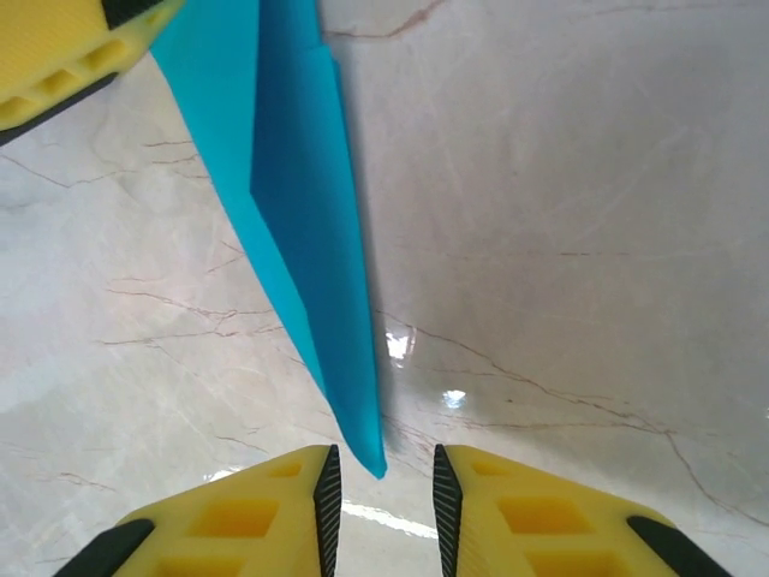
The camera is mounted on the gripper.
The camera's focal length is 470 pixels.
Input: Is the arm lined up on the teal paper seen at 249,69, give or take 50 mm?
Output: no
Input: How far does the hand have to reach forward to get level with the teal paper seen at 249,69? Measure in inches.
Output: roughly 1.5 in
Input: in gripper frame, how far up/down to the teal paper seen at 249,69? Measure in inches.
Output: 2.8 in up
